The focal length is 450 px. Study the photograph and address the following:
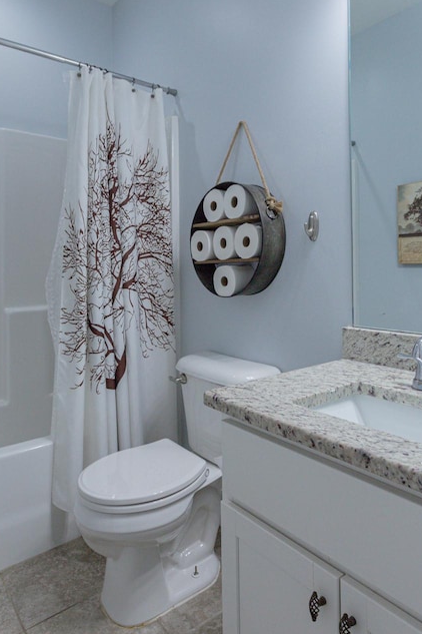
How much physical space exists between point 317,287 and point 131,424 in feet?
3.30

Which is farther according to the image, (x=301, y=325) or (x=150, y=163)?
(x=150, y=163)

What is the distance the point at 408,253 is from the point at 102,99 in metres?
1.36

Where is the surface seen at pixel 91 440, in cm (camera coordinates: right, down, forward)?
(-49, 50, 195)

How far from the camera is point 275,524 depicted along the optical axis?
954mm

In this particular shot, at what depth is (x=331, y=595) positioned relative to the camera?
33.4 inches

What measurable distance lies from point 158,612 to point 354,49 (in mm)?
1870

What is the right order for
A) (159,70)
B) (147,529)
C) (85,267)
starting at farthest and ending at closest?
(159,70)
(85,267)
(147,529)

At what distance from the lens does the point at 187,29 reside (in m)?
1.97

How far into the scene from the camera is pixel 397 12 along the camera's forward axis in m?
1.18

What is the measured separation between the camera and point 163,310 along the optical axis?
2.07 meters

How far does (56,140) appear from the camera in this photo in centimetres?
239

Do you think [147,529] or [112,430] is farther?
[112,430]

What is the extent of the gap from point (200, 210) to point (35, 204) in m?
1.06

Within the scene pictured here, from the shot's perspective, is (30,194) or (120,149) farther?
(30,194)

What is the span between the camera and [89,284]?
5.94 feet

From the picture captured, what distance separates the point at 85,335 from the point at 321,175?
108 cm

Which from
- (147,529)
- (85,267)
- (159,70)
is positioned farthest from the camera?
(159,70)

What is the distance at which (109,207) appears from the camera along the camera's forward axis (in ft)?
6.05

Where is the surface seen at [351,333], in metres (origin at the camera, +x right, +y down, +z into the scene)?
(0.43, 0.04, 1.40)

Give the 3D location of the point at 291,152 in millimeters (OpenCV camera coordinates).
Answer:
(284, -582, 1548)

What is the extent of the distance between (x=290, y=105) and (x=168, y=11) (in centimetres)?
106

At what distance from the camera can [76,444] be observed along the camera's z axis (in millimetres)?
1856
